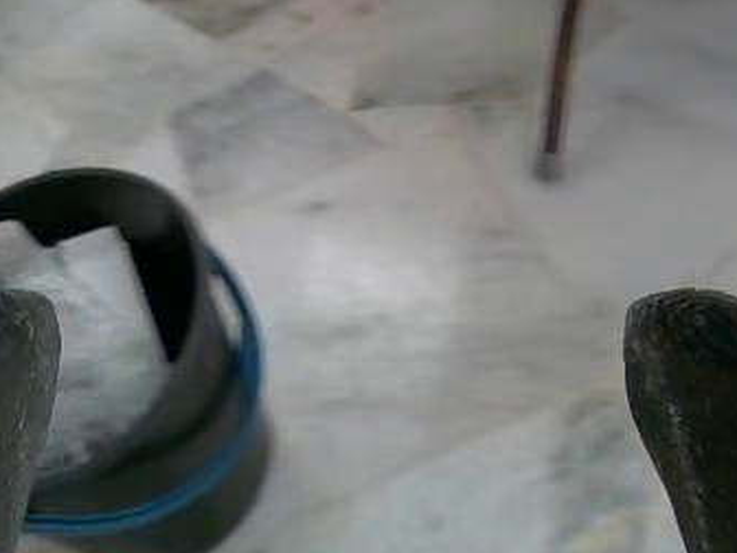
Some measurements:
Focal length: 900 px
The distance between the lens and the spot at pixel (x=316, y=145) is 1.080m.
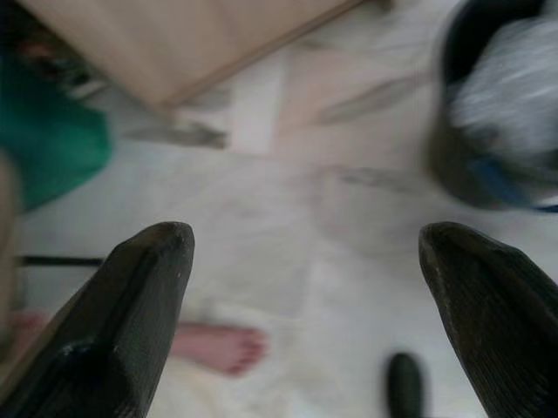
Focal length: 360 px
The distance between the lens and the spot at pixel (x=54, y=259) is 0.708m.
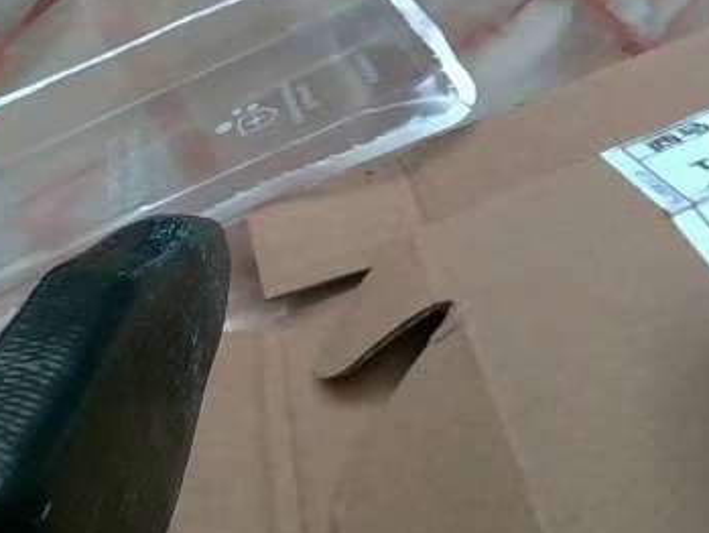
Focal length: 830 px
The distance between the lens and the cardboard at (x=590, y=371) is 0.115m.
